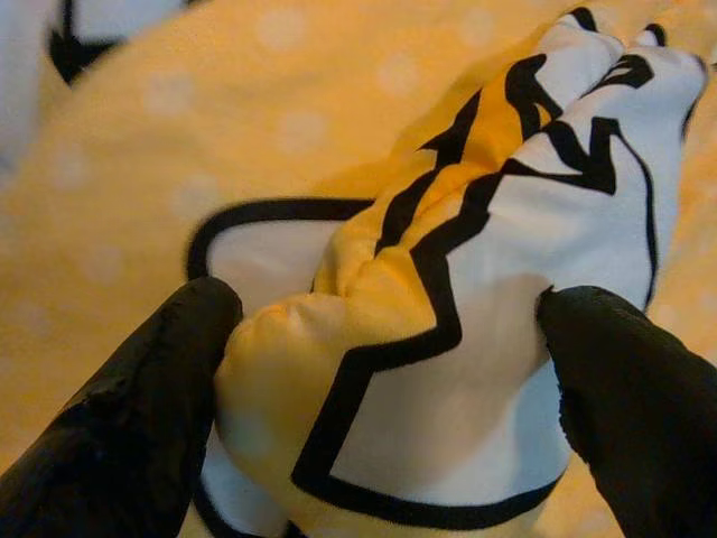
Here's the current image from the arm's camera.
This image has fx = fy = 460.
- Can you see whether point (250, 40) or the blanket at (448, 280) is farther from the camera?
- The farther one is point (250, 40).
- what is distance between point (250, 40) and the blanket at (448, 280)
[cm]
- Roughly 7.9 centimeters.
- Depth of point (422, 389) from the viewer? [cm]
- I'd say 8.7 centimeters.
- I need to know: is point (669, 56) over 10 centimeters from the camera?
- Yes
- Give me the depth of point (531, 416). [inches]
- 4.0 inches or so.
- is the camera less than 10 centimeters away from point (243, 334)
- Yes
